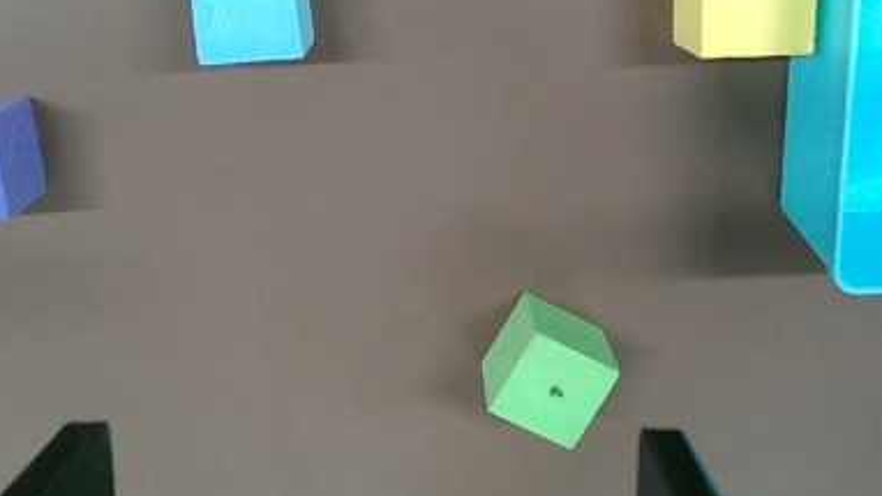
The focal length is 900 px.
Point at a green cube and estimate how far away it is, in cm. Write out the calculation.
Location: (550, 370)
Edge pixels: (492, 344), (606, 400)
Size in the image = √((606 - 492)² + (400 - 344)²) = 127 px
Physical size ≈ 8.2 cm
Distance = focal length × physical size / size in the image = 900 × 8.2 / 127 = 58.1 cm
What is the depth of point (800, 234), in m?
0.587
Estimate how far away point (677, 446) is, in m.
0.137
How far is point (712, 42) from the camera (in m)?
0.494
